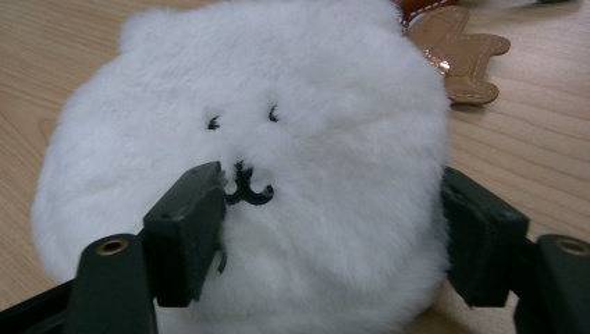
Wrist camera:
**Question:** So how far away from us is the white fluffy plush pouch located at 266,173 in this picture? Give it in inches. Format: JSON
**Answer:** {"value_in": 3.8}

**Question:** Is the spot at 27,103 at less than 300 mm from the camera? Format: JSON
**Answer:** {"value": true}

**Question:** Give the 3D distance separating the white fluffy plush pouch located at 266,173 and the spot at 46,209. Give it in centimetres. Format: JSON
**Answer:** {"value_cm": 6.7}

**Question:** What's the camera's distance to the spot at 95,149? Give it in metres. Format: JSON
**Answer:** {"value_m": 0.102}

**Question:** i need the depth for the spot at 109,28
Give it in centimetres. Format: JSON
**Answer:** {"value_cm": 19.4}

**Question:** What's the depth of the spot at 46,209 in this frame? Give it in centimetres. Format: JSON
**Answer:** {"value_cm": 9.0}

